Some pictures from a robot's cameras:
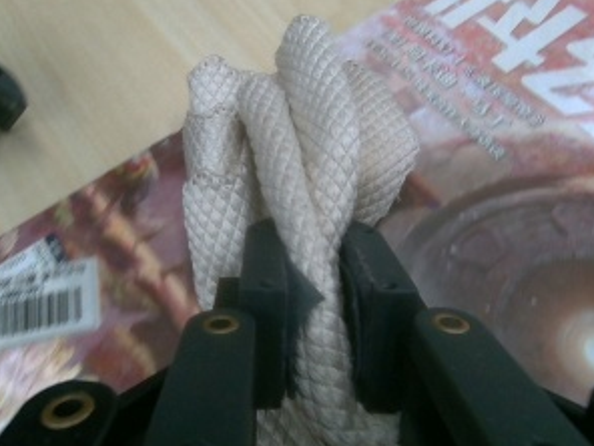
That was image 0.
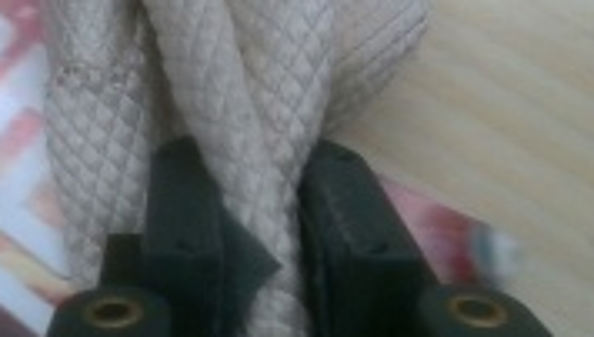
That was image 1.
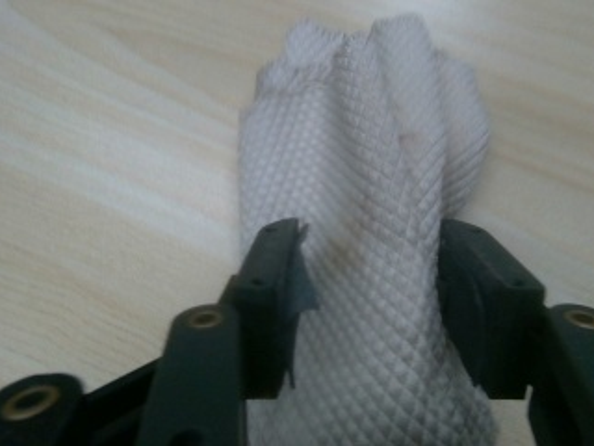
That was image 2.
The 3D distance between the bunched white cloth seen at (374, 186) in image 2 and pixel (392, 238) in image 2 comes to 13 mm.
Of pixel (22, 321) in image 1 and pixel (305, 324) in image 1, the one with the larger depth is pixel (22, 321) in image 1.
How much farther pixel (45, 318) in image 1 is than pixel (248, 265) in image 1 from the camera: 26 mm.
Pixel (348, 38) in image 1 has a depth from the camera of 99 mm.
